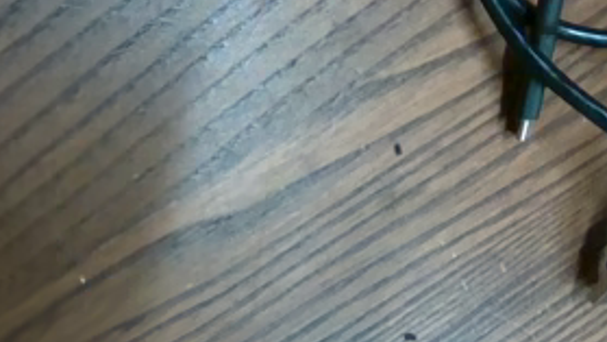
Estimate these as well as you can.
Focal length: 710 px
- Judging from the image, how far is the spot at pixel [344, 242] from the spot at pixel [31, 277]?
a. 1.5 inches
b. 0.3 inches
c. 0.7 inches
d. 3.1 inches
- d.
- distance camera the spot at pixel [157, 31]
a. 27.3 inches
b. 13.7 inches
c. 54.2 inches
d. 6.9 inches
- d.
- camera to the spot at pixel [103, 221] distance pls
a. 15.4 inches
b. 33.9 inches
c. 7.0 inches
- c.
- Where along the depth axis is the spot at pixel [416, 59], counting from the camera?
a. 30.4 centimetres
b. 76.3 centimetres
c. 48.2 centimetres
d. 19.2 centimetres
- d.
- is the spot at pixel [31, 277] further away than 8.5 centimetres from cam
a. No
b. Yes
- b.
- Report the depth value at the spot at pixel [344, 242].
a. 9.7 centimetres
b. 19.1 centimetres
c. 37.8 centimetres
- b.
